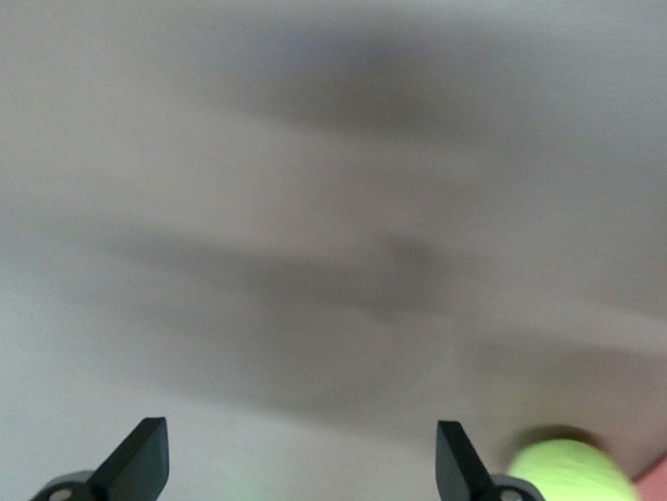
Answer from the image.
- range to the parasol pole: No parasol pole visible.
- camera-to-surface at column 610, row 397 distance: 247 mm.
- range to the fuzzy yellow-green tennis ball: 235 mm.
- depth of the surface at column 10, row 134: 203 mm.
